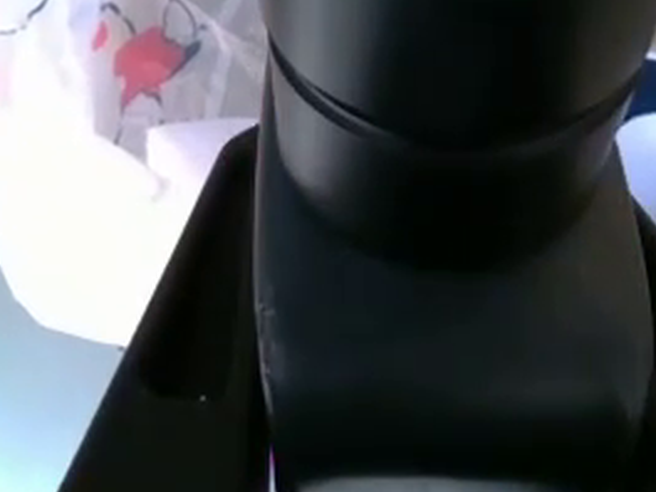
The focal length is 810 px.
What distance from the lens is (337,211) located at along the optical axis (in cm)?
7.6

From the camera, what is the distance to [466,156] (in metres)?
0.065

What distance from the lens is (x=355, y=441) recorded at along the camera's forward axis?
7.6 centimetres

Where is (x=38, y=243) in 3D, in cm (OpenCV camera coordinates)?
(-11.3, -0.1, 31.7)

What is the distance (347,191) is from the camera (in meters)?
0.073

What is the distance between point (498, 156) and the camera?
0.214ft

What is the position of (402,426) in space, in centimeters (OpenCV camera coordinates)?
(0.7, 1.6, 7.5)

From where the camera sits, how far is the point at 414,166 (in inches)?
2.65

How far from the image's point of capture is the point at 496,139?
0.064 m

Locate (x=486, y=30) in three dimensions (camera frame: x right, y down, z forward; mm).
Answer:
(11, -15, 55)

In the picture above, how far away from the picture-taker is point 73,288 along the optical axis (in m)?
0.311

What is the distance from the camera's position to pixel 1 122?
0.319 m
